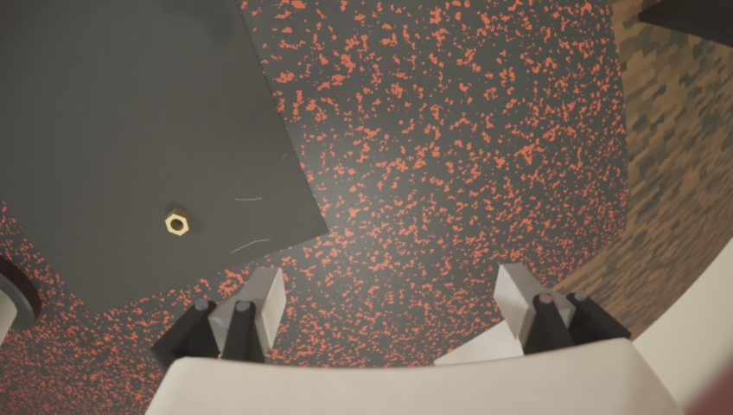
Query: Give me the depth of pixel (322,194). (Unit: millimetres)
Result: 241 millimetres
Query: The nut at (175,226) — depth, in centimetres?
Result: 22.0 centimetres
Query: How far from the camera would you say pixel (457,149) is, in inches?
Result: 9.7 inches
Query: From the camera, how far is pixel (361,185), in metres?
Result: 0.244 metres
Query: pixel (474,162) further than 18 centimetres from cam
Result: yes
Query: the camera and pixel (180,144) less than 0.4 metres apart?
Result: yes
